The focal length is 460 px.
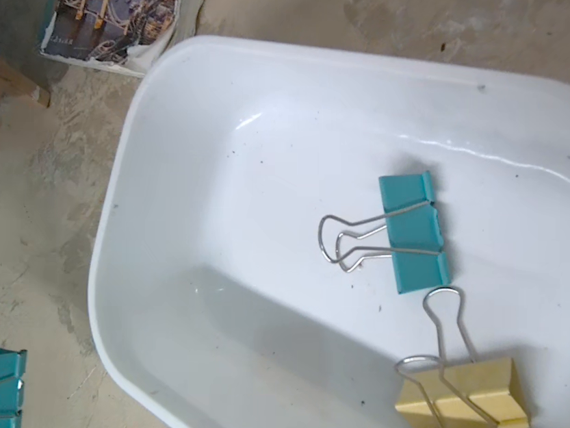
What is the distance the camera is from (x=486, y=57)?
210 mm

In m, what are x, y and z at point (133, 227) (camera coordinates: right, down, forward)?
(-0.081, 0.007, 0.271)

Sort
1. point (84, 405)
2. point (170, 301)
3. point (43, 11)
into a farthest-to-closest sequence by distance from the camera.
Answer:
point (43, 11) > point (84, 405) > point (170, 301)

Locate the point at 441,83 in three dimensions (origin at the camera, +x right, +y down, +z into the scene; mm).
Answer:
(56, -43, 157)

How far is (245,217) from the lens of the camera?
0.944ft

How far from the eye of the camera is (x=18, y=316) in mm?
438

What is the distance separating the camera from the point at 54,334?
15.94 inches

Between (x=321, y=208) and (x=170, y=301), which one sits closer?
(x=321, y=208)

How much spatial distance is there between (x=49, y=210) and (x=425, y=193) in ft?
1.109

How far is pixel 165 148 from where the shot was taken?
273 mm

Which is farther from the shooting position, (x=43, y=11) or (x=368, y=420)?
(x=43, y=11)

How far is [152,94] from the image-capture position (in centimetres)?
25.5

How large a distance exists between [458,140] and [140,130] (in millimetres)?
165

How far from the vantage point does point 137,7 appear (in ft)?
1.162

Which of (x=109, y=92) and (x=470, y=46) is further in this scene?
(x=109, y=92)

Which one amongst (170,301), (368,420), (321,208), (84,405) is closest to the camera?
(368,420)

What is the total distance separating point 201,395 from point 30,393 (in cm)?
24.9

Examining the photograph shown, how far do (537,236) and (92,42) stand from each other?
0.347 m

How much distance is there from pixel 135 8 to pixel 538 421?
351mm

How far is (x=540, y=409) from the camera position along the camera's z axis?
0.593 ft

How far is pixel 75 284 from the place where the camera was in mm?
395

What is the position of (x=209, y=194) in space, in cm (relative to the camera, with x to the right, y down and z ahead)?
(-4.5, -1.1, 30.0)
